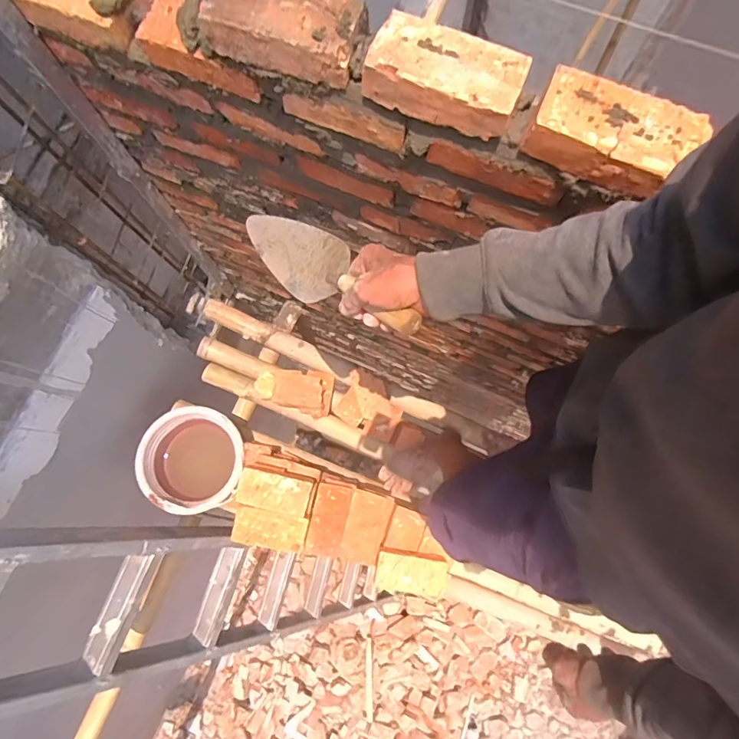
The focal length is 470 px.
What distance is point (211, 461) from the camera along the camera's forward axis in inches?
46.07

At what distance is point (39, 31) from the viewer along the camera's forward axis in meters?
0.597

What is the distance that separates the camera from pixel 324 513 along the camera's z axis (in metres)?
1.091

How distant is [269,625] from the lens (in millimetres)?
1541

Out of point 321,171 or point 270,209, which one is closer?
point 321,171

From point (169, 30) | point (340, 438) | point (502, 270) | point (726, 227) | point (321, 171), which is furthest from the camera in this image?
point (340, 438)

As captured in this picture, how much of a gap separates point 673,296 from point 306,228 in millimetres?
448

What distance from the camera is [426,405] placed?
4.296 feet

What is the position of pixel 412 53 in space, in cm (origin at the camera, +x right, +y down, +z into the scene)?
(4.2, -30.8, 46.0)

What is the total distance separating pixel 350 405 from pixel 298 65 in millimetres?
889

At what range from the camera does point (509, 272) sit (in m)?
0.432

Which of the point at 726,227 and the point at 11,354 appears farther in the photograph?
the point at 11,354

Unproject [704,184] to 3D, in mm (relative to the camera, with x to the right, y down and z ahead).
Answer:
(209, -116, 295)

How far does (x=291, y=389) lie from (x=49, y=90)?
2.480 feet

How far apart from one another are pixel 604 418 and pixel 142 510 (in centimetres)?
135.0

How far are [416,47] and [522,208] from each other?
0.206 m

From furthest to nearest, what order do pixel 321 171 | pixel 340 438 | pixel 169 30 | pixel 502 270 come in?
1. pixel 340 438
2. pixel 321 171
3. pixel 169 30
4. pixel 502 270

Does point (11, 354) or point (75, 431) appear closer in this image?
point (11, 354)

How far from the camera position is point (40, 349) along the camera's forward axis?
32.64 inches

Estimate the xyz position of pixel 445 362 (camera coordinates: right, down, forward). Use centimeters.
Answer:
(20.9, -1.8, 129.1)

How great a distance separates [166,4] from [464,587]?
1240mm

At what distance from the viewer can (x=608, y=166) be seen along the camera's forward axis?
0.446m

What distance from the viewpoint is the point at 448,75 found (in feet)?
1.483
